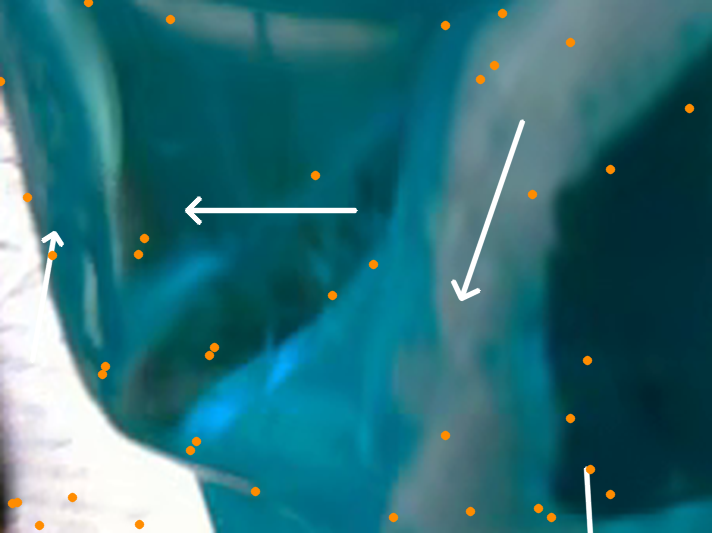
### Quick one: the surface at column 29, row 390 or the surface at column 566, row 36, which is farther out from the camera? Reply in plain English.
Between the surface at column 566, row 36 and the surface at column 29, row 390, the more distant from the lens is the surface at column 29, row 390.

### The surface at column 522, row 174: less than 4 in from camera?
yes

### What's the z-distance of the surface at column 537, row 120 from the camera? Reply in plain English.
The surface at column 537, row 120 sits 2.4 in from the camera.

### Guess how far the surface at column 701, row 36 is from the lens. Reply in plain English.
The camera is separated from the surface at column 701, row 36 by 2.5 in.

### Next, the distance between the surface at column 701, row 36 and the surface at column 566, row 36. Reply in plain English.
The surface at column 566, row 36 lies at a distance from the surface at column 701, row 36 of about 0.4 in.

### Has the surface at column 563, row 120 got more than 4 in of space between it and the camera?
no

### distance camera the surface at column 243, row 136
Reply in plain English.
Along the camera's viewing axis, the surface at column 243, row 136 is 2.6 in out.

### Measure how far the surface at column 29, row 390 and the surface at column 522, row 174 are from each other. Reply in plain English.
Measured in 3D, the distance from the surface at column 29, row 390 to the surface at column 522, row 174 is 2.6 in.

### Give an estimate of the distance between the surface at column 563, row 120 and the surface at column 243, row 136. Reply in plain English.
The surface at column 563, row 120 and the surface at column 243, row 136 sit about 0.8 in from each other.

